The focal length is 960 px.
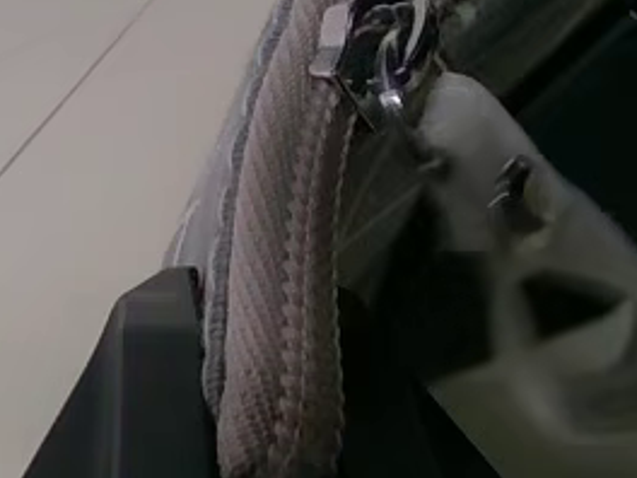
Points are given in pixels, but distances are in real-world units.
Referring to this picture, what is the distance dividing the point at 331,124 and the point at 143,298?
0.020 meters

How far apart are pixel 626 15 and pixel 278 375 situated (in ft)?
0.211

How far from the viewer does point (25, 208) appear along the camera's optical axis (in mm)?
282

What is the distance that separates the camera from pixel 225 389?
0.067m

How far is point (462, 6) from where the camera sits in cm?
8.8

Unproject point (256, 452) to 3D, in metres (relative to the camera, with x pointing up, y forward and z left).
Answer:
(-0.014, 0.064, 0.004)

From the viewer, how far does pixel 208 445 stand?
6.5 centimetres

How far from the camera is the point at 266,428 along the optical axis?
0.211 feet

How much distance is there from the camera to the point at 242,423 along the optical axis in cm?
6.4

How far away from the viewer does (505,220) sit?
0.290 ft

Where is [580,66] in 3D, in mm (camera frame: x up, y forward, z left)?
(19, 109, -28)

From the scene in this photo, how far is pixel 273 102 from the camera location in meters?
0.071

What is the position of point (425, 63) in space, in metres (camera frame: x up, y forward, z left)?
(0.013, 0.073, -0.008)

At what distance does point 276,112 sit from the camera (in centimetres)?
7.0
